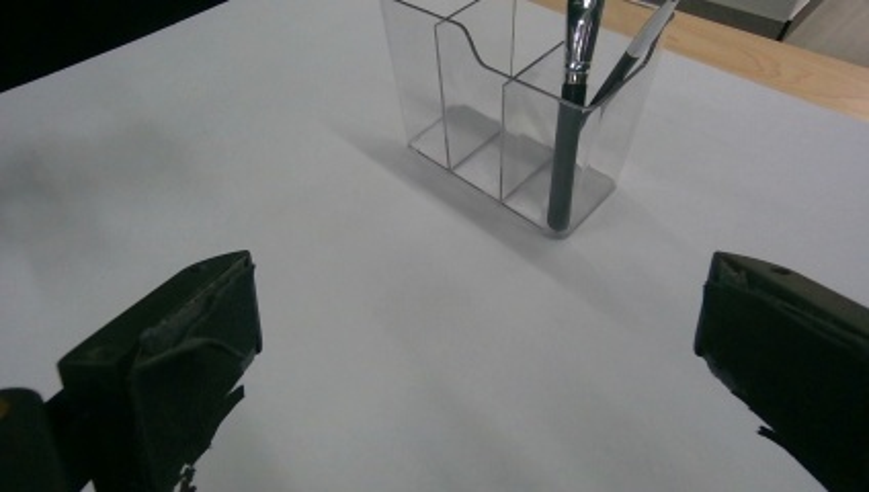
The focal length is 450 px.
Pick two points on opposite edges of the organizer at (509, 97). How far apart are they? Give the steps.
Physical size ~ 13.4 cm
Edges: (391, 62), (625, 151)
Size in the image = sqrt((625 - 391)**2 + (151 - 62)**2) = 250 px
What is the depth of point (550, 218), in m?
0.23
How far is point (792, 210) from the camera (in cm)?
24.0
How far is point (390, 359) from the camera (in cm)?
21.2
